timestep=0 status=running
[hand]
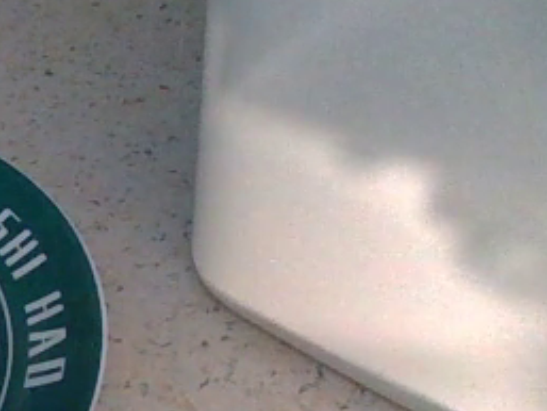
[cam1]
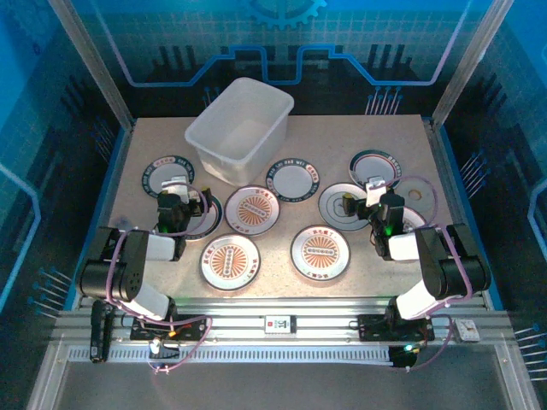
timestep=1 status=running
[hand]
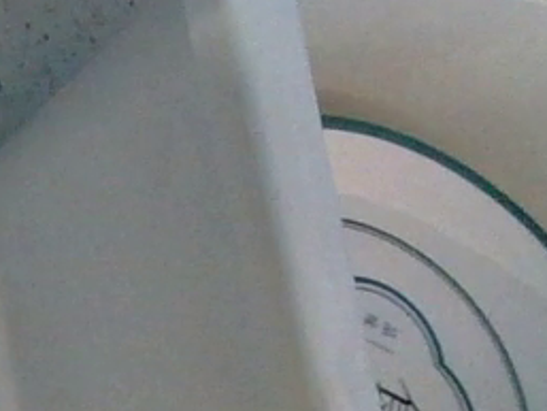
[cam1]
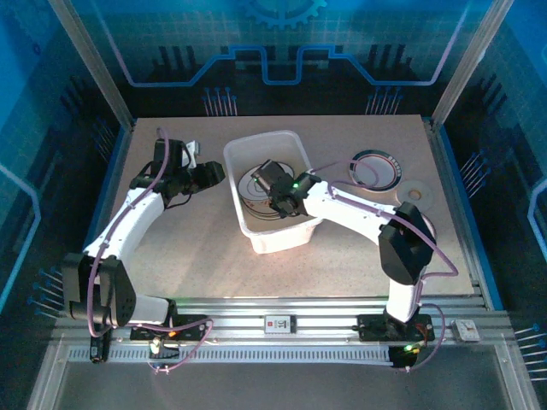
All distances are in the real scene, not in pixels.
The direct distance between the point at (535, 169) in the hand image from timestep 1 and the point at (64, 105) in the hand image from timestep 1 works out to 0.19 metres.
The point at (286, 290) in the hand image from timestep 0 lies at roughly 0.22 metres from the camera.
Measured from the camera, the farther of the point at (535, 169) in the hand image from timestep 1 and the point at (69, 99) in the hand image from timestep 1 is the point at (535, 169) in the hand image from timestep 1.
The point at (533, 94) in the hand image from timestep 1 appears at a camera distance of 0.31 metres.
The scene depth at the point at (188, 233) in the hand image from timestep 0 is 0.26 metres.
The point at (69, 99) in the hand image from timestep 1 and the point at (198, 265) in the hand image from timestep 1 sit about 0.07 metres from each other.
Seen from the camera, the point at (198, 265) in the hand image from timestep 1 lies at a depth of 0.15 metres.
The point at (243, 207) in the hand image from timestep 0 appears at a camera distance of 0.21 metres.
